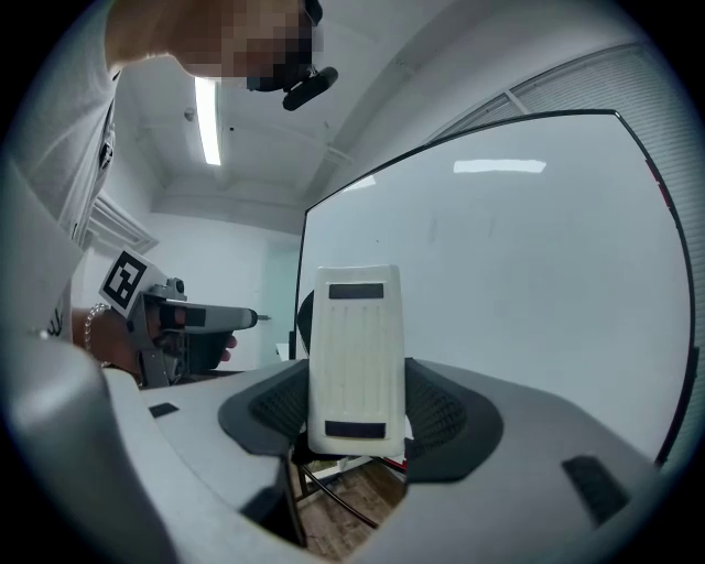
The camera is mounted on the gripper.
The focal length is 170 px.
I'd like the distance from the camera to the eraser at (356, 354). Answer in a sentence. From where the picture was taken, the eraser at (356, 354) is about 8.3cm away.
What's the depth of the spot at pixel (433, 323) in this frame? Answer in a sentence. The range from the camera to the spot at pixel (433, 323) is 31.6cm.
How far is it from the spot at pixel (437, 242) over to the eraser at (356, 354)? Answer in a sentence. The distance separating the spot at pixel (437, 242) and the eraser at (356, 354) is roughly 32.9cm.
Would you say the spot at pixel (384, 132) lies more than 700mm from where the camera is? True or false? True.
